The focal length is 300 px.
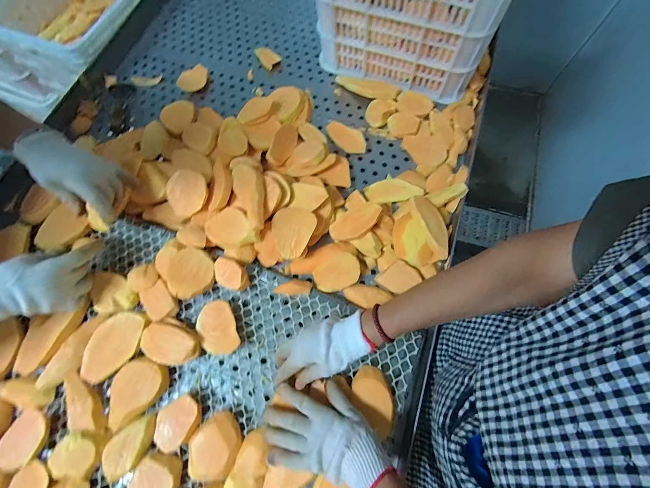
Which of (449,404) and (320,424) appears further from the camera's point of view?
(320,424)

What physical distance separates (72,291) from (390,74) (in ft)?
2.413

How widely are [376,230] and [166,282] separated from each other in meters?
0.387

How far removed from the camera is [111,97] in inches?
27.77

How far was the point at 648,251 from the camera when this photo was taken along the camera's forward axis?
16.6cm

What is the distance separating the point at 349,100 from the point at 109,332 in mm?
658

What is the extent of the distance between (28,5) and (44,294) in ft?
3.024

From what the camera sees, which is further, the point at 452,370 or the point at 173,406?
the point at 173,406

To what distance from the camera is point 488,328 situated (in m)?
0.391

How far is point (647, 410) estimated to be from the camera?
0.154 m

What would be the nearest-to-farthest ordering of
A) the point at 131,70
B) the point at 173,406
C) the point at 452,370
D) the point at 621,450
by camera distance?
1. the point at 621,450
2. the point at 452,370
3. the point at 173,406
4. the point at 131,70

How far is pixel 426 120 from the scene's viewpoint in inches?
26.04

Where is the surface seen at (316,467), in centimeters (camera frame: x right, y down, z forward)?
(-1.1, 29.6, 39.8)

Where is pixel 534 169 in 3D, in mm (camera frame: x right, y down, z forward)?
(974, -347, 1400)

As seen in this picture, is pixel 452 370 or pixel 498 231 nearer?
pixel 452 370

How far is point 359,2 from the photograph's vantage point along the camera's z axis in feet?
1.778

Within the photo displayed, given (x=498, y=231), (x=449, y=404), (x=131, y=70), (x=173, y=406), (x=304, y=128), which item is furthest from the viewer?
(x=498, y=231)

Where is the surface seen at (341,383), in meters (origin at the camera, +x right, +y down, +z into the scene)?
(0.025, 0.210, 0.454)

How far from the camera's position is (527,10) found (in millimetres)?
1059

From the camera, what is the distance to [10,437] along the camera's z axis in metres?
0.447

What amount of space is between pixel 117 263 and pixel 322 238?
0.383 meters

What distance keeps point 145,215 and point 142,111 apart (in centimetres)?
29.2

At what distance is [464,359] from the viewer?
1.296 feet
